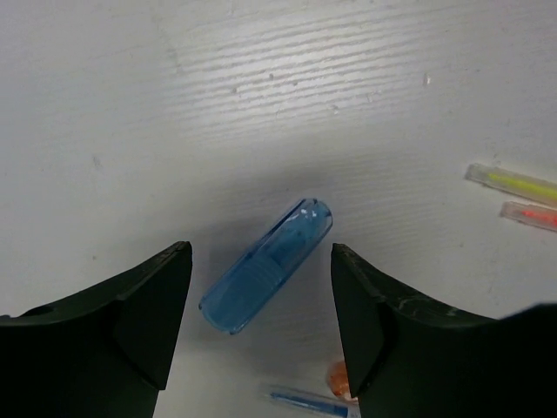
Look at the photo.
Input: Does the counter at x=261, y=86 appear closer to the camera than pixel x=42, y=286 in this picture?
A: No B: Yes
Output: B: Yes
Input: Please give distance of the blue marker at x=265, y=279 from the counter at x=261, y=86.
A: 4.8 cm B: 9.4 cm
Output: B: 9.4 cm
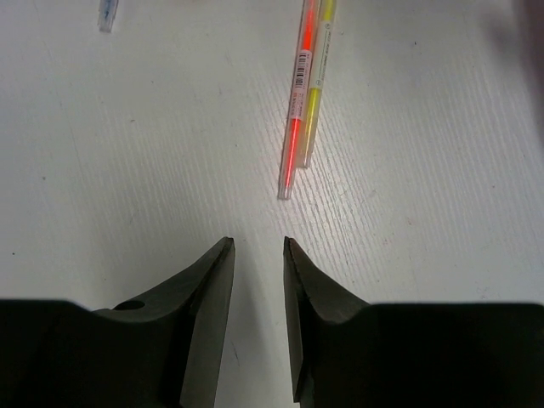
Input: Please give distance of pixel x=478, y=191 from the thin orange-pink pen at x=299, y=102.
A: 14.2 cm B: 30.6 cm
Output: A: 14.2 cm
